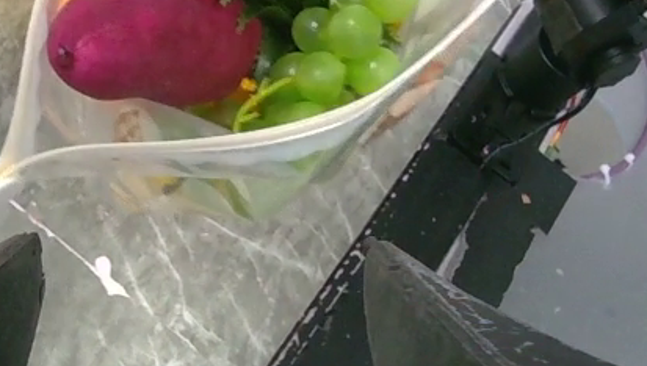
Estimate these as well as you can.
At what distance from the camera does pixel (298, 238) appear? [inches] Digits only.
19.9

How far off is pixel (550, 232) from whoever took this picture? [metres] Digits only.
0.583

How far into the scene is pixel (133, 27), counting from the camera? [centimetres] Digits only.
19.2

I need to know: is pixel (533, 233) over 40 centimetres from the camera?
yes

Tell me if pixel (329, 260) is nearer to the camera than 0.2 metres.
no

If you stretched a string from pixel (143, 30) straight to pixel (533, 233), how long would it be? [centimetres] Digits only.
44.8

